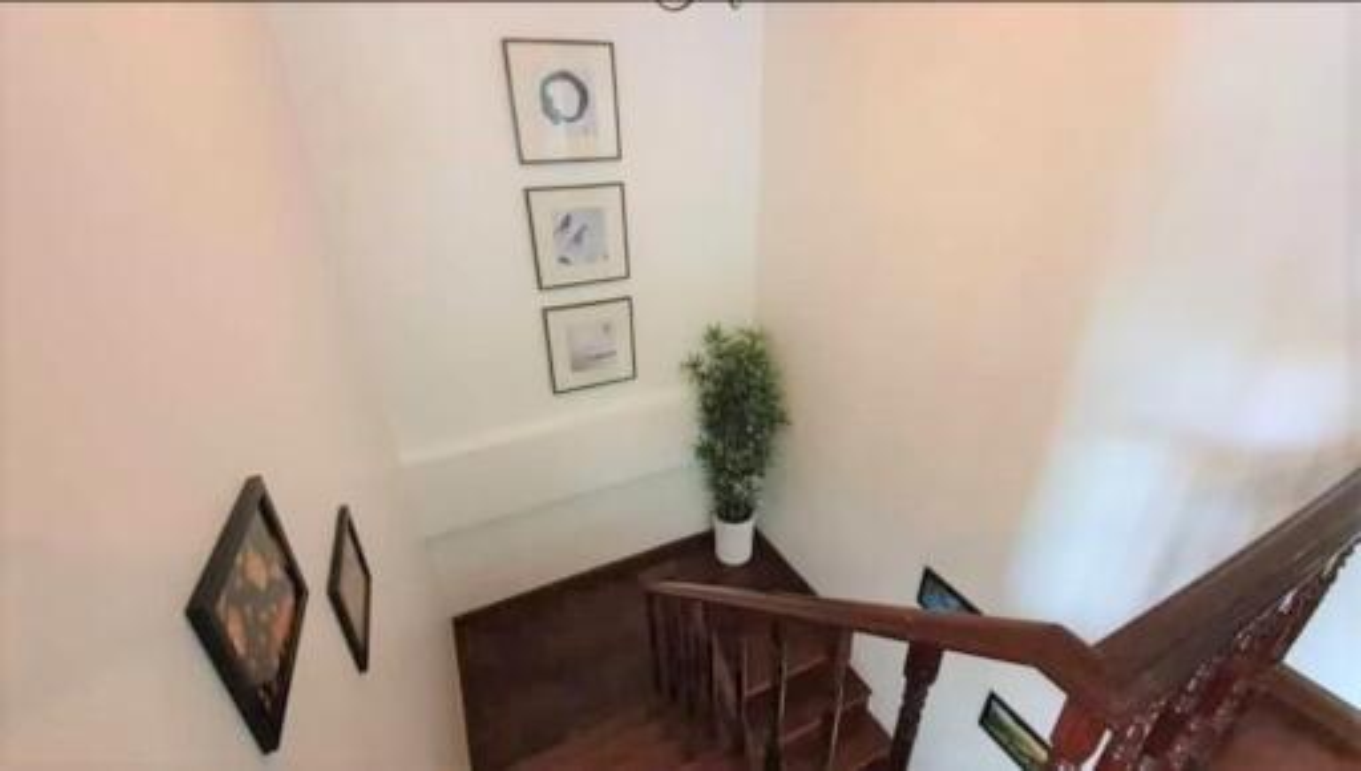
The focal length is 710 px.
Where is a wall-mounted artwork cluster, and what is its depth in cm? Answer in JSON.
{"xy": [575, 211], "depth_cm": 337.9}
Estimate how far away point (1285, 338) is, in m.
2.11
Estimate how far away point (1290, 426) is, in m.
2.19
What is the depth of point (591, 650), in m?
4.68
